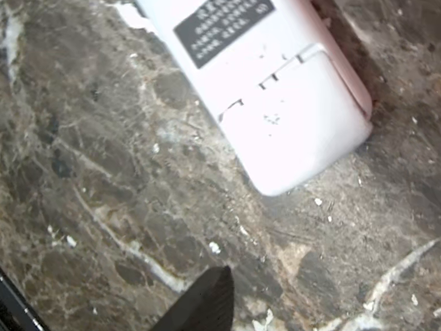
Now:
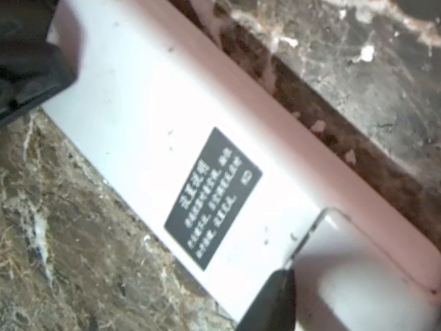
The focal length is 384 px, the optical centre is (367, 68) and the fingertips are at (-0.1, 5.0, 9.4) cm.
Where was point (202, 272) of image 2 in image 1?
[196, 71]
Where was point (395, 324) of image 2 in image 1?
[335, 134]
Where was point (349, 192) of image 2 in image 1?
[327, 41]
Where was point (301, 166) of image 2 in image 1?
[302, 13]
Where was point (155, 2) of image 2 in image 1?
out of view
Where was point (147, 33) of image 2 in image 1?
out of view
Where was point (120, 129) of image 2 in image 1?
out of view
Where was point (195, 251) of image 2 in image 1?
[197, 53]
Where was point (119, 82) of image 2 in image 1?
out of view
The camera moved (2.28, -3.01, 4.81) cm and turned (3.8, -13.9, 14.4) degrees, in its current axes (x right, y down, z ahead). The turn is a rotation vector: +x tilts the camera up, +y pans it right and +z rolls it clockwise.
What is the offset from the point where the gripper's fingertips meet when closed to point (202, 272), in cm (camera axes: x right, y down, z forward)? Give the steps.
In image 1: (196, 71)
Lens distortion: small, but non-square pixels can throw off triangulation
Depth by eye: about 10.4 cm
Right of the camera: about -4.5 cm
Down from the camera: about 5.2 cm
Offset = (right, down, depth) - fingertips = (-4.5, 5.2, 10.4) - (-0.1, 5.0, 9.4) = (-4.4, 0.2, 1.0) cm
Would closing now pinch that exact spot? maybe
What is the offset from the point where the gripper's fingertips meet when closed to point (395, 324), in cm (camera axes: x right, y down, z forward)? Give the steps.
In image 1: (335, 134)
Lens distortion: small
Corrected for the turn = (335, 134) rotated by (-3.8, 13.9, -14.4) degrees = (449, 156)
Disparity in y = 156 - 324 = -168 px
Pixels from centre = 156 - 68 = 88 px
Depth = (focal length * move down - pixels from centre * move ahead) / disparity = (384 * (-3.01) - 88 * 4.81) / (-168) = (-1155.84 - 423.28) / (-168) = -1579.12 / (-168) = 9.4 cm
Right of the camera: about 0.7 cm
Down from the camera: about 5.8 cm
Offset = (right, down, depth) - fingertips = (0.7, 5.8, 9.4) - (-0.1, 5.0, 9.4) = (0.8, 0.8, 0.0) cm
Would closing now pinch that exact spot? yes
